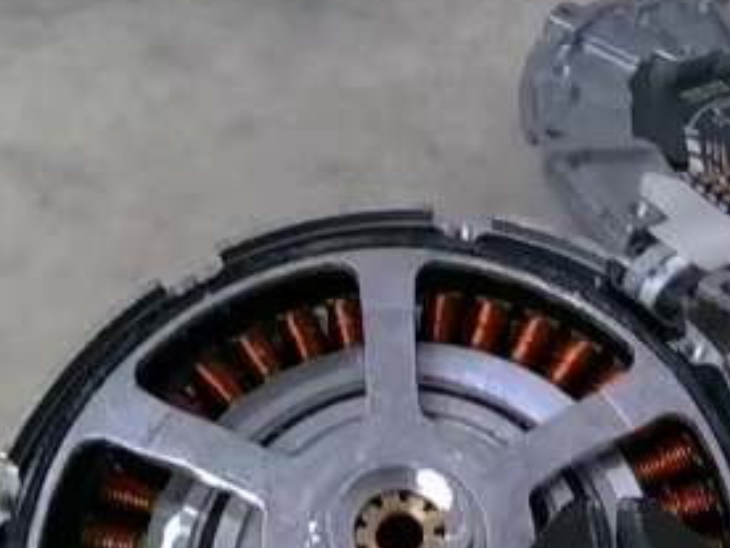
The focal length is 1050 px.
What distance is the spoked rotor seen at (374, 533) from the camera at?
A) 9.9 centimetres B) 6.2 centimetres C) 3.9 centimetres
A)

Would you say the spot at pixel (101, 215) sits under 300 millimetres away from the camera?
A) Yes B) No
A)

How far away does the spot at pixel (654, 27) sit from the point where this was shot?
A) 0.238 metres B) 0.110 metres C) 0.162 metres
C)

